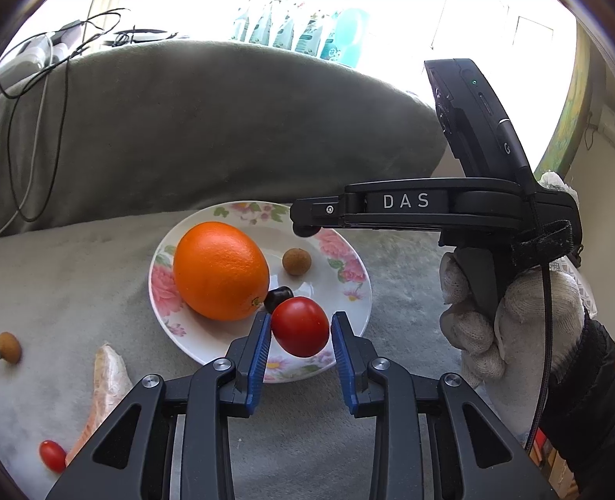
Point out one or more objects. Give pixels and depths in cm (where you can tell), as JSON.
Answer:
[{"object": "flowered plate", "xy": [345, 278], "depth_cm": 21.3}, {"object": "brown longan", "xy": [296, 261], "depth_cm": 21.3}, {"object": "cherry tomato", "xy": [52, 455]}, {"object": "dark cherry", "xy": [278, 297]}, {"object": "red tomato", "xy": [300, 327], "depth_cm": 11.4}]

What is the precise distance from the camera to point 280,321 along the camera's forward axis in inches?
4.57

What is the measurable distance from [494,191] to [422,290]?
8.42 inches

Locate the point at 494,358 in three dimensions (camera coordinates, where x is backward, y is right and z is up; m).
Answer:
(-0.094, 0.105, -0.060)

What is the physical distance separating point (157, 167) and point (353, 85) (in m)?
0.255

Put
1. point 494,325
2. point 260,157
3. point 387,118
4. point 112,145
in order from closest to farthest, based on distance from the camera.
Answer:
point 494,325, point 112,145, point 260,157, point 387,118

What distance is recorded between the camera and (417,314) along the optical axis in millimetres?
232

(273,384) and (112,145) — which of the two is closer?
(273,384)

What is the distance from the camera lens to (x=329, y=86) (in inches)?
9.53

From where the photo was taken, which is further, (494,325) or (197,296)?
(197,296)

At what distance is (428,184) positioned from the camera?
0.087m

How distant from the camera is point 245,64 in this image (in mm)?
188

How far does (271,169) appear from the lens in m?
0.295

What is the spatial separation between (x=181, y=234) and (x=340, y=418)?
0.195 metres

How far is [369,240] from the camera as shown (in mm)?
304

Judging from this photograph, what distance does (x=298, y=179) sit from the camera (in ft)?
1.058

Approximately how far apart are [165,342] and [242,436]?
0.087m

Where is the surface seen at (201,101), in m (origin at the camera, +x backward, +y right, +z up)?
(-0.198, -0.108, 0.154)
